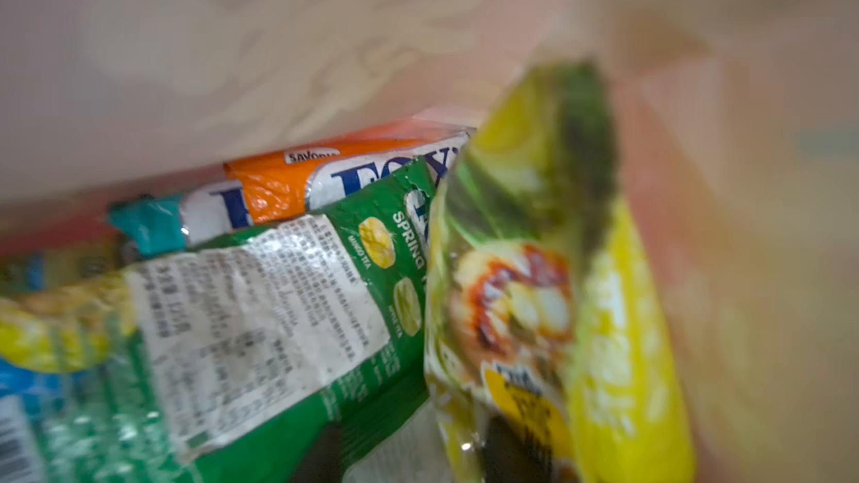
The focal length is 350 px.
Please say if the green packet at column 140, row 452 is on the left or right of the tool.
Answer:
From what I can see, left.
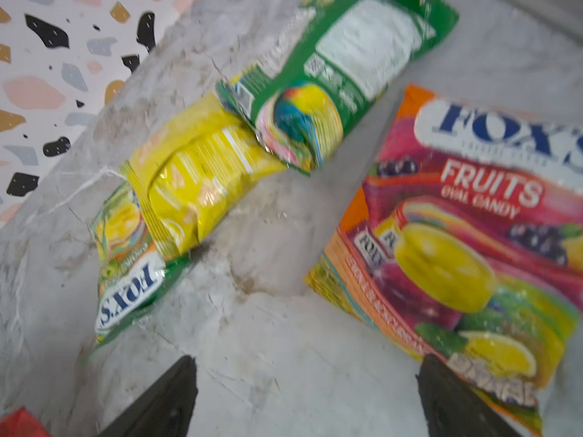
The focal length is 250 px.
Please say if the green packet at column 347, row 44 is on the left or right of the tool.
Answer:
From what I can see, right.
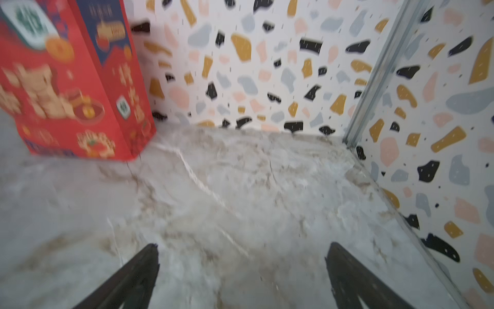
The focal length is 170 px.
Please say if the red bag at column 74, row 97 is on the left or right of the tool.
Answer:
From what I can see, left.
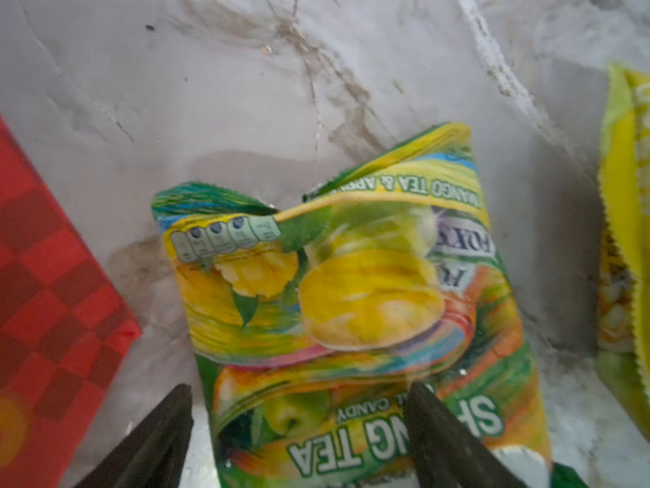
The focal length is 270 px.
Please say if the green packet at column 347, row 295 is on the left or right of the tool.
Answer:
From what I can see, right.
